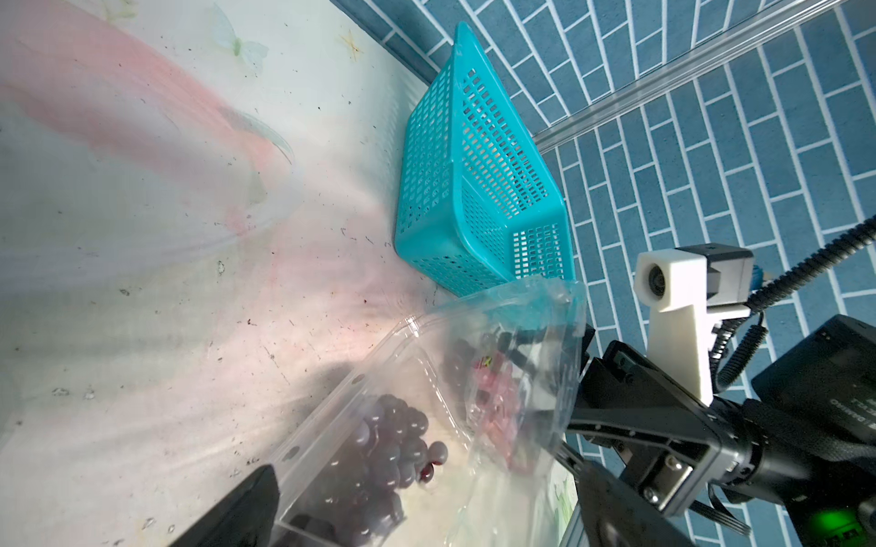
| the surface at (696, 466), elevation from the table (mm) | 211 |
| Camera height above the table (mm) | 216 |
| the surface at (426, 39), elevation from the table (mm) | 24 |
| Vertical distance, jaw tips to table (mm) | 149 |
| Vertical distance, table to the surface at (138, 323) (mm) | 0 |
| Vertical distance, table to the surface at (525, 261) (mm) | 29 |
